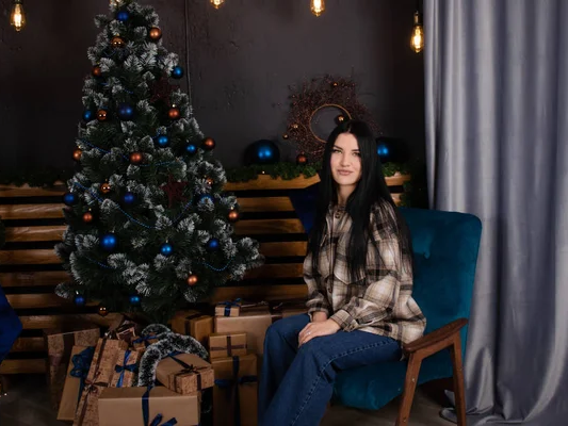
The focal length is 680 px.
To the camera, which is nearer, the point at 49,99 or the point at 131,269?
the point at 131,269

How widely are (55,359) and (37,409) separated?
276mm

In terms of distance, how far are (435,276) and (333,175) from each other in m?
0.60

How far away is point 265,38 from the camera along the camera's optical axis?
4634mm

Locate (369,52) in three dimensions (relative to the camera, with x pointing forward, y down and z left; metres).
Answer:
(4.58, -1.09, -0.58)

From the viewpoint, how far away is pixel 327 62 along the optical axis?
460 cm

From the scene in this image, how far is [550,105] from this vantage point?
9.78ft

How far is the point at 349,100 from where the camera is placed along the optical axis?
4.51 m

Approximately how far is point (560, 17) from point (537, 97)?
0.35 meters

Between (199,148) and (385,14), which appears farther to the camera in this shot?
(385,14)

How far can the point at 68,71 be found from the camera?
15.2 feet

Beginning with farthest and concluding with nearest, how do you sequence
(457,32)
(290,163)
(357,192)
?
(290,163) > (457,32) > (357,192)

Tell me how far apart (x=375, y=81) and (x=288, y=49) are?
2.09 ft

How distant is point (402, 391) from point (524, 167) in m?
1.28

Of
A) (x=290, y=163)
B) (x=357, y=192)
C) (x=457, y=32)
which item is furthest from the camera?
(x=290, y=163)

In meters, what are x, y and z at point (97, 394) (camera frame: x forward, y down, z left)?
(3.10, 0.83, 0.85)

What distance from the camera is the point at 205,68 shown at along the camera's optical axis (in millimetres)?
4670

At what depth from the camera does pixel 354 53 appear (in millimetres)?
4581

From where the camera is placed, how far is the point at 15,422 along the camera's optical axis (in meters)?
3.34

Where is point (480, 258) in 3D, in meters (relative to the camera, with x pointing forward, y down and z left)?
(3.15, 0.21, -0.92)

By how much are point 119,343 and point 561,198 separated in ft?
6.83

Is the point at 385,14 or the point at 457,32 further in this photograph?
the point at 385,14

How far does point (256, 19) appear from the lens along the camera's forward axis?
463cm
